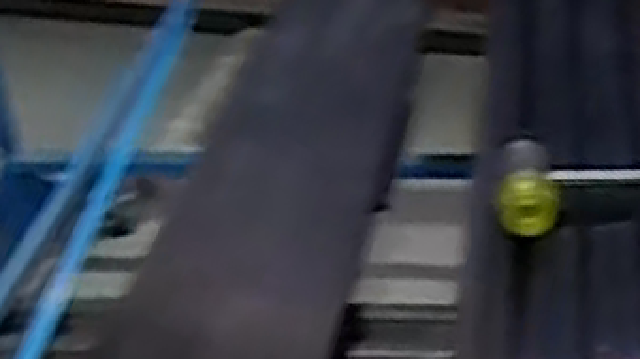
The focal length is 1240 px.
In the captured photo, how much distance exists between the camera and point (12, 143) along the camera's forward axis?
95.18 inches

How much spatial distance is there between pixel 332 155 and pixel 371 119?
0.206 ft

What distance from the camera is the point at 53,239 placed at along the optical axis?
983 mm

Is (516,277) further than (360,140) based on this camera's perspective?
No

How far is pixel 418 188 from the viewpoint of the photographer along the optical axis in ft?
7.609

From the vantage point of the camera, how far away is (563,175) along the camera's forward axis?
976 millimetres

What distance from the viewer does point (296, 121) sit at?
114.8 centimetres

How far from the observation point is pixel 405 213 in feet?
7.880

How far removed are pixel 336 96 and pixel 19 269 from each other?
1.106ft

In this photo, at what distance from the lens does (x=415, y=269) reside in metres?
2.468

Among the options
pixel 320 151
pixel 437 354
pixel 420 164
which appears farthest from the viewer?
pixel 420 164

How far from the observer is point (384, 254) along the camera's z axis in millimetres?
2420

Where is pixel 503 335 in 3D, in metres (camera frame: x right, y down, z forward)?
(0.136, 0.116, 0.921)

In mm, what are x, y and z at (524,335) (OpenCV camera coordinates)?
(151, 115, 918)

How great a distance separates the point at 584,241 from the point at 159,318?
13.14 inches

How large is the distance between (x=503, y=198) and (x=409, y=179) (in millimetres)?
1314

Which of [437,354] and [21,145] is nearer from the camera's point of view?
[437,354]

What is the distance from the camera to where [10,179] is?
251.5cm

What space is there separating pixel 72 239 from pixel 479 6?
181.2 cm

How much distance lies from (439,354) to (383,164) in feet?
0.880

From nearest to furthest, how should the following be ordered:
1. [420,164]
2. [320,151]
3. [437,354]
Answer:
[437,354], [320,151], [420,164]

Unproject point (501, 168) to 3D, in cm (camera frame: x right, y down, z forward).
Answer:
(14.7, -0.9, 100.1)

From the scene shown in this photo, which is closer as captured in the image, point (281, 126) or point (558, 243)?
point (558, 243)
